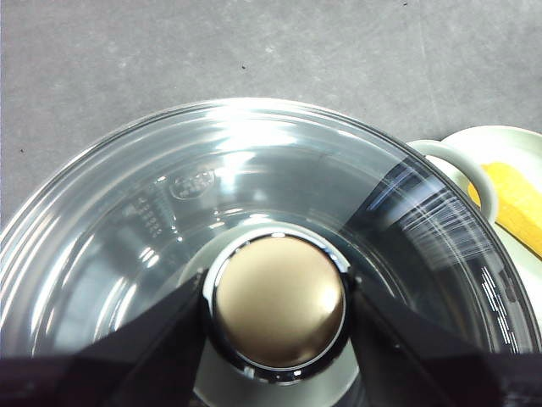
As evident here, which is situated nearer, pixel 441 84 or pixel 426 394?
pixel 426 394

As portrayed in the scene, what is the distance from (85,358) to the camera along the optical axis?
0.232ft

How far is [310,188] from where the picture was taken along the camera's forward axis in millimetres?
225

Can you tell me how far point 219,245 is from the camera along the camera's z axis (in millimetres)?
143

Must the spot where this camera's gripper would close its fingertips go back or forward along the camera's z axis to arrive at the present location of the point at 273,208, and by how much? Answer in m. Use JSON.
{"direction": "forward", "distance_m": 0.098}

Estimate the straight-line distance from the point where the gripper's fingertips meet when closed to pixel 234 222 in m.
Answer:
0.103

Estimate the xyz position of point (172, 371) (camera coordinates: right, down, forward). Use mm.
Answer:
(-27, 43, 100)

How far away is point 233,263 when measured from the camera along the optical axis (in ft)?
0.390

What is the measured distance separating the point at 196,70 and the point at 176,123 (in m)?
0.220

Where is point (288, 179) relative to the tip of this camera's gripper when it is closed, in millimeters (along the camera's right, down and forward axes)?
(7, -41, 92)

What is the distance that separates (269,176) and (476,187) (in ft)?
0.397

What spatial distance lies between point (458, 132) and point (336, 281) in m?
0.306

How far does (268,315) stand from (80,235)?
0.126m

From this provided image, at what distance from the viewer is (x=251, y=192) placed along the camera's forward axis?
0.745 ft

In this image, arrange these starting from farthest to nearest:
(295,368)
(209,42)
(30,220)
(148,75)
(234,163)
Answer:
(209,42), (148,75), (234,163), (30,220), (295,368)

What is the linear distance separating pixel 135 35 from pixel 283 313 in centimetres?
40.7

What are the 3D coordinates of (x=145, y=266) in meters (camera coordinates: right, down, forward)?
(-0.076, 0.036, 0.221)

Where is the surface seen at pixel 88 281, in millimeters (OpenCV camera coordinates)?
(-97, 39, 198)

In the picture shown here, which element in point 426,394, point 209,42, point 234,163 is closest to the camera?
point 426,394

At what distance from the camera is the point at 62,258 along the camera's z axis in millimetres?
188

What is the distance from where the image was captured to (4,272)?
171 millimetres

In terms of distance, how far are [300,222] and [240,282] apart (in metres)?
0.116

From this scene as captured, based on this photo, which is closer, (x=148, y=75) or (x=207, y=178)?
(x=207, y=178)

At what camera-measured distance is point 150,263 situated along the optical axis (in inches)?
8.74

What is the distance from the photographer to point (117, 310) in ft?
0.690

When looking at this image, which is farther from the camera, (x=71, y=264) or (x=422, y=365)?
(x=71, y=264)

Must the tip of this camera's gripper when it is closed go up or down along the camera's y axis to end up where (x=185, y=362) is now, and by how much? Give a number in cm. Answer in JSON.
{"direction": "down", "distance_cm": 1.8}
